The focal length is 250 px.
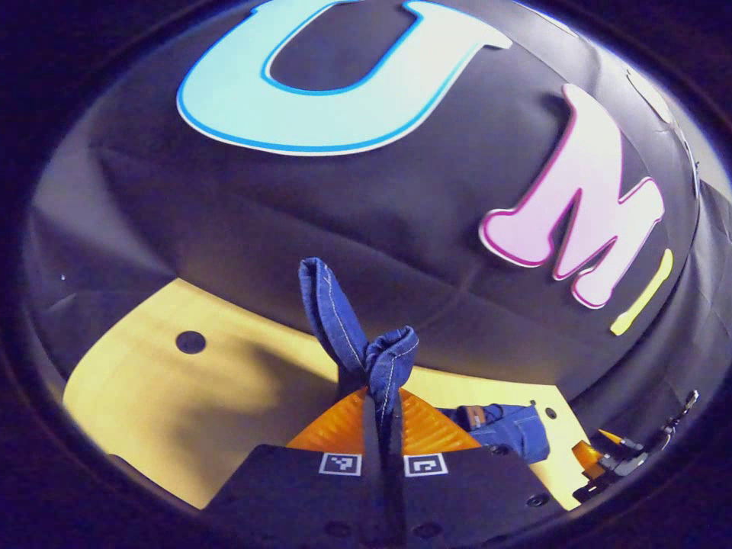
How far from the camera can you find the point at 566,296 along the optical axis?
28.0 centimetres

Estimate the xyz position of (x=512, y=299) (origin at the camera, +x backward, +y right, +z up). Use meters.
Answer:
(-0.294, 0.202, -0.039)

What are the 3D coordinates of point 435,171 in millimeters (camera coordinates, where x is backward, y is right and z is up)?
(-207, 64, 113)

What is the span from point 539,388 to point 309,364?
0.62 metres

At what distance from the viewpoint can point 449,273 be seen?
27.7 cm

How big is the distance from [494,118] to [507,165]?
2.25 inches

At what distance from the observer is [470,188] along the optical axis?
0.21 m

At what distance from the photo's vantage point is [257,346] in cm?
36.7

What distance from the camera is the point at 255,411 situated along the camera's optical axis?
261 mm

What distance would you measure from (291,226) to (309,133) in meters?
0.12

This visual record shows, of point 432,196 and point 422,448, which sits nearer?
point 422,448

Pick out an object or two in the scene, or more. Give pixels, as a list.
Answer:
- waist [505, 427]

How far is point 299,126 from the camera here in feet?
0.60

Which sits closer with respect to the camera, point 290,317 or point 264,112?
point 264,112

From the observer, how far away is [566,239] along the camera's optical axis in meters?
0.22

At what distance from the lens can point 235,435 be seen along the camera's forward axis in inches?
8.41

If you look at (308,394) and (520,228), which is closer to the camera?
(520,228)

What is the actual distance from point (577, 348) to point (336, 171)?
0.60m
